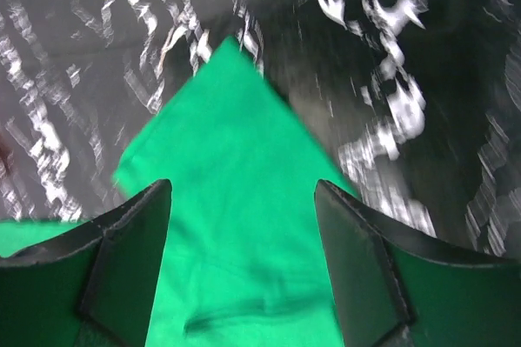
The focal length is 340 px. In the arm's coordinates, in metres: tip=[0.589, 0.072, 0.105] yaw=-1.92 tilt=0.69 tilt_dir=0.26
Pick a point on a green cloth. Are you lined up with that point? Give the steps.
Green cloth: pixel (243, 281)
Spot straight below the gripper: (300, 134)
Offset right in the picture ~ -0.046 m
Offset up in the picture ~ -0.138 m
Picture right, in the arm's axes = (cos(yaw), sin(yaw)) = (cos(-1.92), sin(-1.92)) = (-0.342, -0.940)
Picture up, in the arm's axes = (-sin(yaw), cos(yaw)) = (0.940, -0.342)
Move = offset right * picture right + offset up * picture up = -0.046 * (-0.342, -0.940) + (-0.138) * (0.940, -0.342) = (-0.114, 0.090) m
Goal = tip + move = (0.589, 0.072) + (-0.114, 0.090) = (0.475, 0.162) m
Distance to move = sqrt((-0.114)**2 + 0.090**2) = 0.145 m
Lined up (within 0.02 m)? 0.145 >= 0.02, so no
